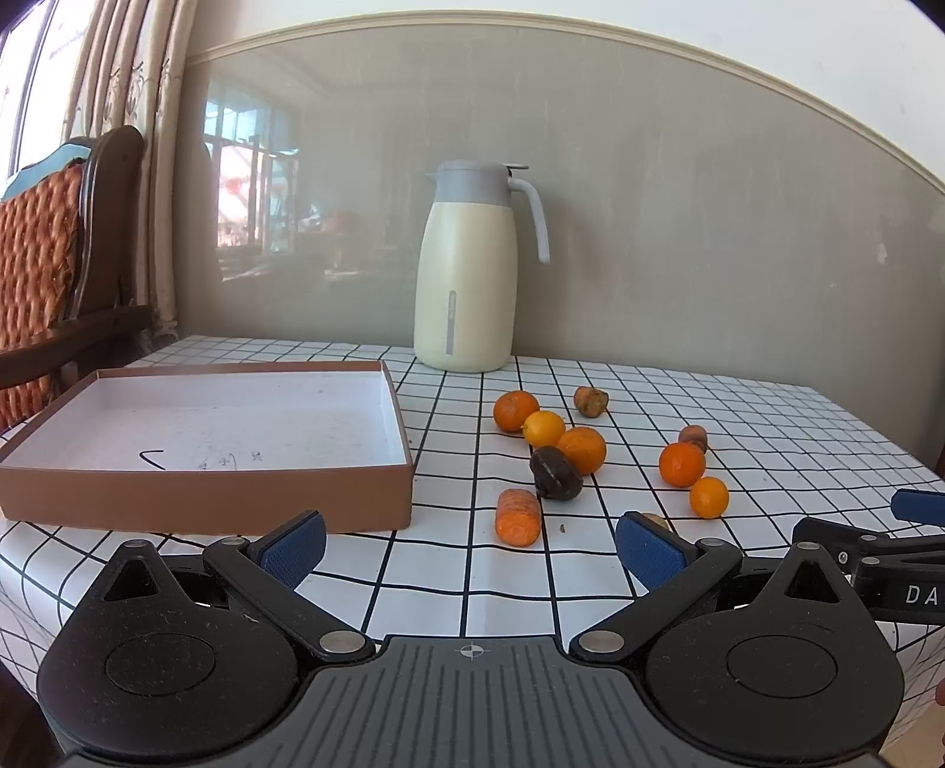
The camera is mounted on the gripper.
The cream thermos jug at pixel <467, 276> reaches the brown box at pixel <178, 449> after moving, by the camera's directions, 24 cm left, 19 cm down and 20 cm back.
Which way the brown box at pixel <178, 449> moves to reach the carrot stub, left or right in the image: right.
The vertical direction in the picture that takes the cream thermos jug to the carrot stub is down.
Camera depth of the cream thermos jug relative to the carrot stub: farther.
